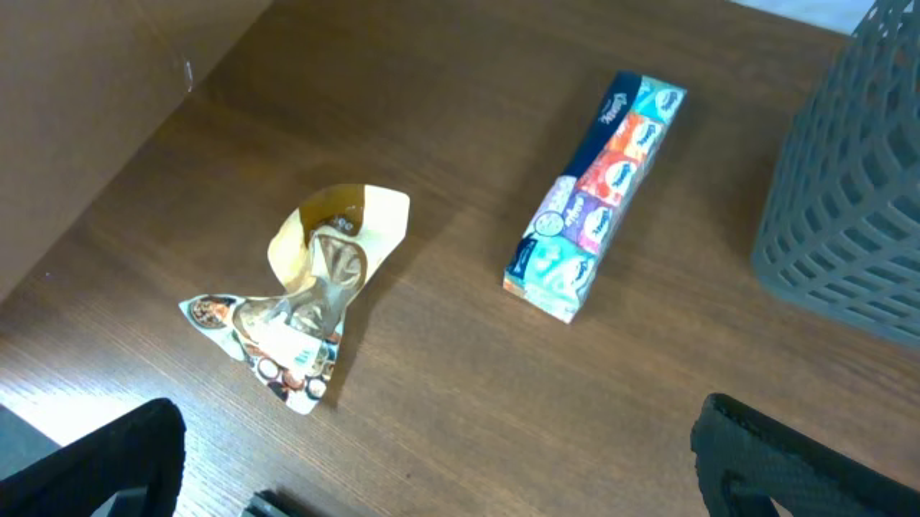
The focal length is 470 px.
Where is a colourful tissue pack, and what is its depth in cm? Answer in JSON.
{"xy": [597, 194], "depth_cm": 42.8}
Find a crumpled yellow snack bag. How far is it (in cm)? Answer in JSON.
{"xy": [311, 310], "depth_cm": 41.8}
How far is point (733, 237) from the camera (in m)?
0.468
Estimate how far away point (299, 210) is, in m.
0.417
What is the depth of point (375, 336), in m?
0.446
